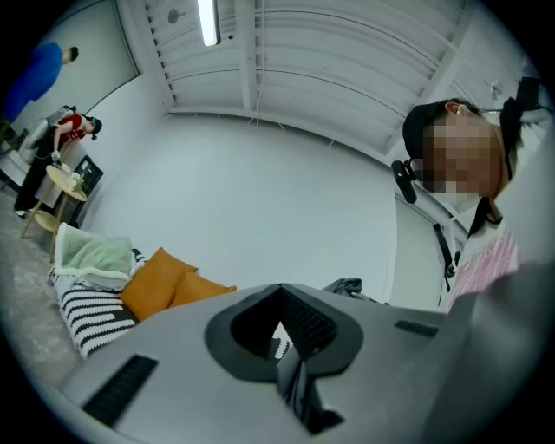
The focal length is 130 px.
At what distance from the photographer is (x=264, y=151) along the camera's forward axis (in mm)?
1258

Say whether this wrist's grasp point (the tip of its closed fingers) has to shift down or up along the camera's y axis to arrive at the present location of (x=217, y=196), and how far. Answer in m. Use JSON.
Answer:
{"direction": "up", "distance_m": 0.263}

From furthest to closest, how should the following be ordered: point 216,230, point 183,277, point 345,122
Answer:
1. point 345,122
2. point 216,230
3. point 183,277

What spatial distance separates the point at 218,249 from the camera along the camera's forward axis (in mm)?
921

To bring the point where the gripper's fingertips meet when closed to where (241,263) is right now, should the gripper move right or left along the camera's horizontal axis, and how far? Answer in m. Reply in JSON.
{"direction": "left", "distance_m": 0.264}

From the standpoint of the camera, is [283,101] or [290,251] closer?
[290,251]

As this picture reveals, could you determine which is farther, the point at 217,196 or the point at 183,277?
the point at 217,196

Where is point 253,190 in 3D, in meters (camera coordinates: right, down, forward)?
(-0.203, -0.260, 1.098)

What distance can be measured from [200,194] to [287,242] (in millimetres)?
858

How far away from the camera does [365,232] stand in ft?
3.29

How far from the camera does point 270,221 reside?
1.01m

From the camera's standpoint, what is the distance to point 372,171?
4.144 ft

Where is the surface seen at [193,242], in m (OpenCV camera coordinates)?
(-0.655, 0.170, 0.925)

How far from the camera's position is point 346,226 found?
101.6cm

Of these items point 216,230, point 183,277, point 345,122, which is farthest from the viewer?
point 345,122

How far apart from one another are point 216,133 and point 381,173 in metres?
2.03

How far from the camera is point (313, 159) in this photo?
1.25 metres

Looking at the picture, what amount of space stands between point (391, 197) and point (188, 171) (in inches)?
84.87

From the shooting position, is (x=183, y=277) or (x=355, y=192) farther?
(x=355, y=192)

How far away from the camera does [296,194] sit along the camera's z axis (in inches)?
43.31

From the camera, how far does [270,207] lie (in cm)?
105.1

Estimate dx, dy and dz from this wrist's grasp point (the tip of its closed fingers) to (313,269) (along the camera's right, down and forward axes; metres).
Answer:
(0.251, 0.296, 0.787)

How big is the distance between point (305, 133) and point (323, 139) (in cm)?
21.7

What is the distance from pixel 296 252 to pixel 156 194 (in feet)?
4.75

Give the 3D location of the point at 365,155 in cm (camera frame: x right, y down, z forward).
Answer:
(108.4, -80.3, 134.7)

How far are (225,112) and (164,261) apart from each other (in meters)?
1.80

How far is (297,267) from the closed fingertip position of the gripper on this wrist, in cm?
84.8
